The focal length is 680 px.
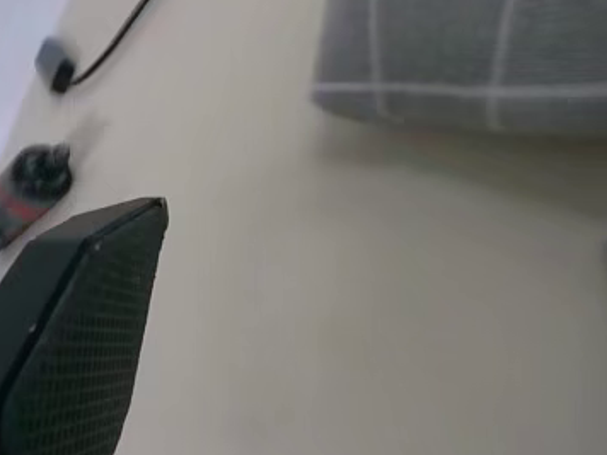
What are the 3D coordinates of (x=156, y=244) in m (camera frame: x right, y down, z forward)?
(-0.022, 0.002, 0.099)

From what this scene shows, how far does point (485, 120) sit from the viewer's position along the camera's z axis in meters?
0.113

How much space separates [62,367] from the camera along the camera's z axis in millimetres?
66

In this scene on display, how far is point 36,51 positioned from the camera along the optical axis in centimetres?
61.3

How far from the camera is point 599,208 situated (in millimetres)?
101

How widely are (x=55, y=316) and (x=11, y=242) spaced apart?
427 mm

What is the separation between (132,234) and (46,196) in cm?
32.6

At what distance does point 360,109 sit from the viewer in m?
0.144

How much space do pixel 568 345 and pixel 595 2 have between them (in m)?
0.052

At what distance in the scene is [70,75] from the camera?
18.57 inches

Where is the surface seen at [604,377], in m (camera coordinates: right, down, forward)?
(0.044, 0.022, 0.096)

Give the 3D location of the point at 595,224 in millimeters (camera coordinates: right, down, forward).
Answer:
(45, 0, 101)

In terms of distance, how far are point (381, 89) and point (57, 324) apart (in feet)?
0.293

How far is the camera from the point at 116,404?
0.081m

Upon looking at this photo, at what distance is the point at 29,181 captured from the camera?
1.217 ft

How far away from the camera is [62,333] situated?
0.218ft
